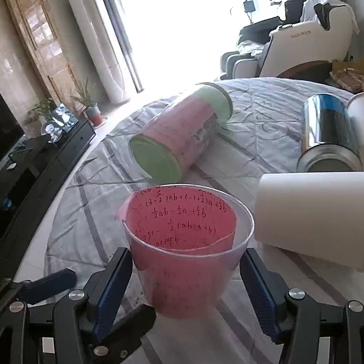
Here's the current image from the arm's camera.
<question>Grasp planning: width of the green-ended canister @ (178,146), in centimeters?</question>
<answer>Probably around 6.2 cm.</answer>
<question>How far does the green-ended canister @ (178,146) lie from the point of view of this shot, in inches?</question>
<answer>It's 8.0 in away.</answer>
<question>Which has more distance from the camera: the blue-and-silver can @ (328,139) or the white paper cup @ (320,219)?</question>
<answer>I'd go with the blue-and-silver can.</answer>
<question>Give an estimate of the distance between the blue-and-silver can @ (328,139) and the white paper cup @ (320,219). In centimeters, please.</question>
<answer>Straight line: 8.2 cm.</answer>
